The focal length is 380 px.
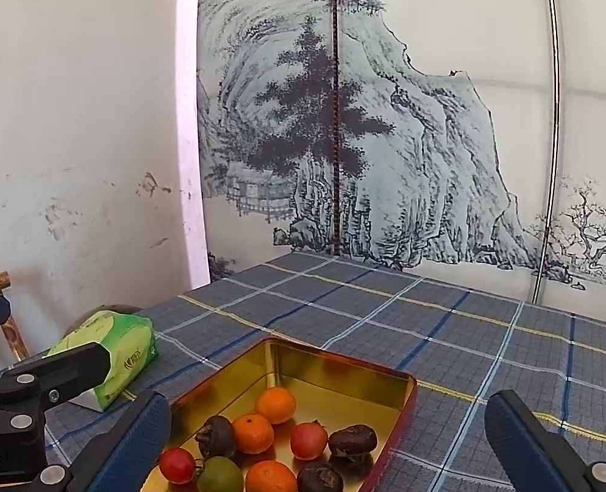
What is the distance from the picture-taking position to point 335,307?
599 mm

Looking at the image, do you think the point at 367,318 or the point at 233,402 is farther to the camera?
the point at 367,318

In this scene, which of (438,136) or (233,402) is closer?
(233,402)

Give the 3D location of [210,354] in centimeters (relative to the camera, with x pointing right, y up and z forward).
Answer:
(-12.2, -13.9, 46.6)

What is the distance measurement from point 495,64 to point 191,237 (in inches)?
41.28

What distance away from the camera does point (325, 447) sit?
0.996 ft

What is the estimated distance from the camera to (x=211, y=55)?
1.014m

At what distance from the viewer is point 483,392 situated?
1.197 ft

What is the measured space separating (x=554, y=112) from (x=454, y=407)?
1.998 ft

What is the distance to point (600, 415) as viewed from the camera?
0.291 metres

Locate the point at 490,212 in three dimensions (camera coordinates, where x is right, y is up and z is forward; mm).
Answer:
(390, 78, 718)

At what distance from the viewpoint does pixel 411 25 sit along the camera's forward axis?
0.701 meters

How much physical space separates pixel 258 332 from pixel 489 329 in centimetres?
34.5

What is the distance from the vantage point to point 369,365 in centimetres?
35.6

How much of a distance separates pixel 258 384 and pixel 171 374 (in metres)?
0.112

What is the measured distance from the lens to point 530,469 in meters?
0.067

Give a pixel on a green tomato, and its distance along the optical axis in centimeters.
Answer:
(221,478), 23.6 centimeters
